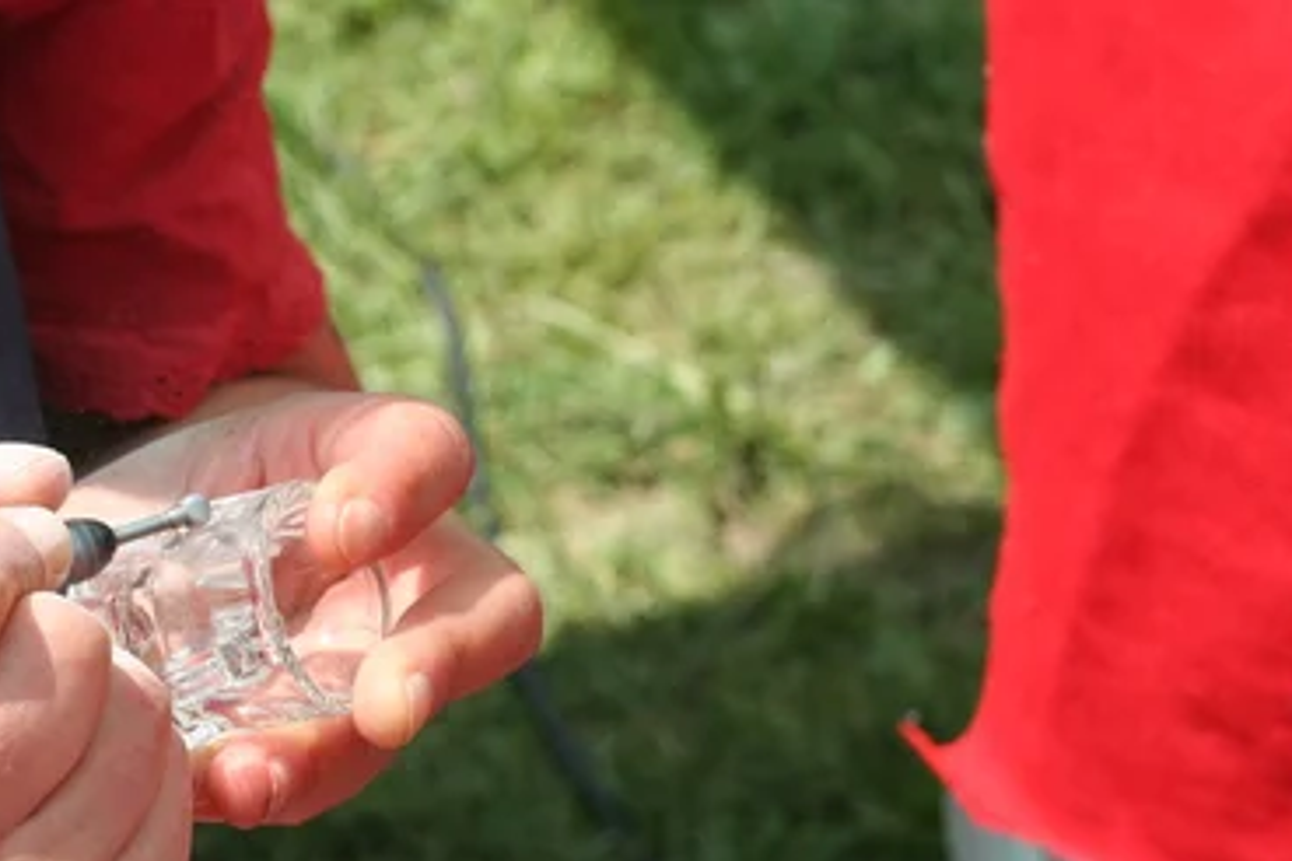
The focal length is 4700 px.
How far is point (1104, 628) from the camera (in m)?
0.828
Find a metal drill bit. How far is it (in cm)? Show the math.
Location: (113, 537)
Edges: (71, 558), (208, 505)
Apparent size = √((208 − 71)² + (558 − 505)²) = 147 px
Physical size ≈ 2.1 cm
Distance from the camera = focal length × physical size ÷ apparent size = 4700 × 2.1 ÷ 147 = 67.1 cm
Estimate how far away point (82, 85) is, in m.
0.838
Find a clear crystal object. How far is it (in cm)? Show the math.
Location: (243, 617)
Edges: (71, 589), (376, 642)
Apparent size = √((376 − 71)² + (642 − 589)²) = 310 px
Physical size ≈ 4.9 cm
Distance from the camera = focal length × physical size ÷ apparent size = 4700 × 4.9 ÷ 310 = 74.3 cm
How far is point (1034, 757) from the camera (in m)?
0.854
